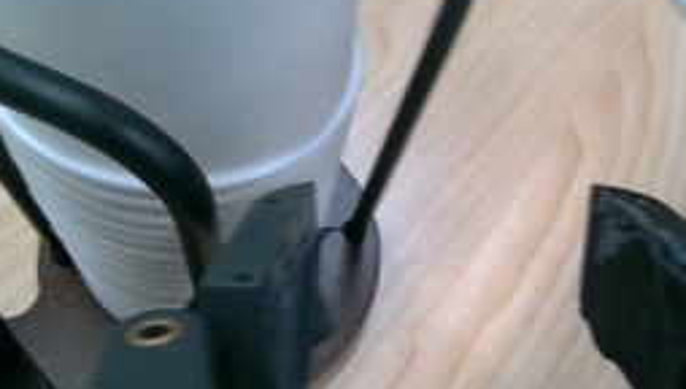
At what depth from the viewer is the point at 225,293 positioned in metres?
0.070

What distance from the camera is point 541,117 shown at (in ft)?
0.865

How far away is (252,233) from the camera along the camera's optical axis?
82mm

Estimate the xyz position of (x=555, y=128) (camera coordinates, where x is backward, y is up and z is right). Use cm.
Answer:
(-26.2, 3.0, 9.7)

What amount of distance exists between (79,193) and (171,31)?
39 mm

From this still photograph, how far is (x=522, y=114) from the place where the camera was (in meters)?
0.263

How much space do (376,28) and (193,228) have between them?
0.725 ft

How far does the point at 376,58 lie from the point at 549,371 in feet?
0.501

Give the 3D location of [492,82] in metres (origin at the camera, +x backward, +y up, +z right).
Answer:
(-0.271, 0.052, 0.070)

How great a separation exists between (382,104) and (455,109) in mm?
33

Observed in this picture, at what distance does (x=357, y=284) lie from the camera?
0.640 feet

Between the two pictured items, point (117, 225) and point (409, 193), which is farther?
point (409, 193)

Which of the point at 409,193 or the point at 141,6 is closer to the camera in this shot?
the point at 141,6

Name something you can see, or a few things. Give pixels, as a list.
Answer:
- black wire holder (55,95)

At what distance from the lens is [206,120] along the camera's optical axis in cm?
8.9

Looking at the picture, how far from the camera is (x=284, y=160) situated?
0.100 m

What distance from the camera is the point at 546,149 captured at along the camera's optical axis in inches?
9.99

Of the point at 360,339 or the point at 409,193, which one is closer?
the point at 360,339
